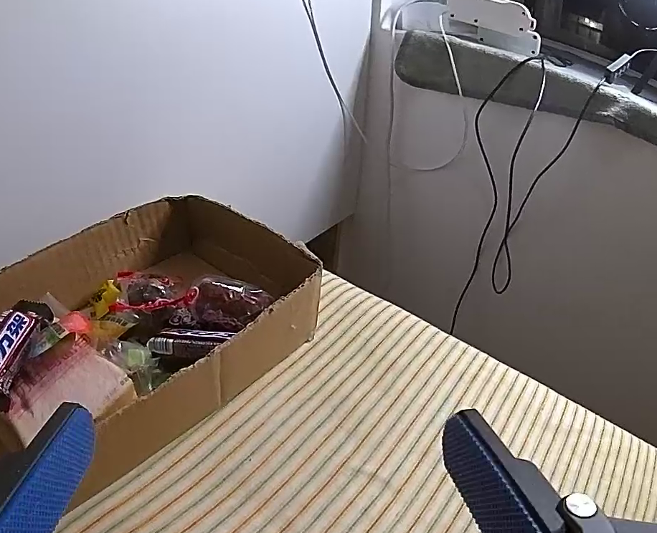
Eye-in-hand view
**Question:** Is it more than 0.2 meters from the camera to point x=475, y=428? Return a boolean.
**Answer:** False

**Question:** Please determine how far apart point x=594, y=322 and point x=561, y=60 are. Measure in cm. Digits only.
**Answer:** 40.2

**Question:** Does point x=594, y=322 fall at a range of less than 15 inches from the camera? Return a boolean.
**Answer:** False

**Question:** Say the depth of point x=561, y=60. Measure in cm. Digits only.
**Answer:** 58.0

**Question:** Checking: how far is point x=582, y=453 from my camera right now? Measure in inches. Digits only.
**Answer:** 10.1

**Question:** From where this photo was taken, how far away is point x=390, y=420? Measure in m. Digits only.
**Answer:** 0.276

